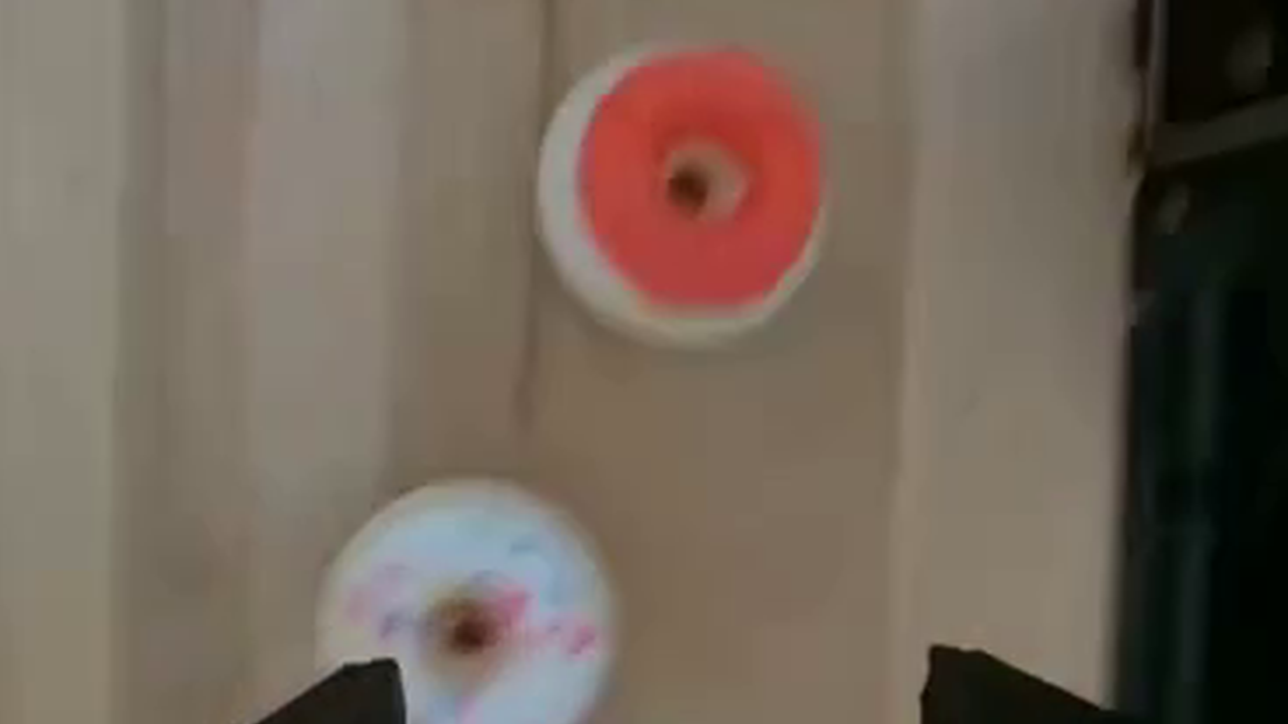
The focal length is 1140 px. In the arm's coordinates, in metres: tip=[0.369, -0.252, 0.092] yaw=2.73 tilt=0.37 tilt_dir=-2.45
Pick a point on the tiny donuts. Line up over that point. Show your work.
Tiny donuts: pixel (463, 620)
Spot straight below the gripper: (519, 580)
Error right in the picture: about -0.009 m
Error up in the picture: about -0.006 m
Picture right, in the arm's axes = (cos(yaw), sin(yaw)) = (cos(2.73), sin(2.73)) = (-0.916, 0.400)
Picture up, in the arm's axes = (-sin(yaw), cos(yaw)) = (-0.400, -0.916)
Move = error right * picture right + error up * picture up = -0.009 * (-0.916, 0.400) + (-0.006) * (-0.400, -0.916) = (0.011, 0.002) m
Goal = tip + move = (0.369, -0.252) + (0.011, 0.002) = (0.380, -0.250) m
Length of the move = sqrt(0.011^2 + 0.002^2) = 0.011 m
Lined up already (within 0.02 m)? 0.011 < 0.02, so yes
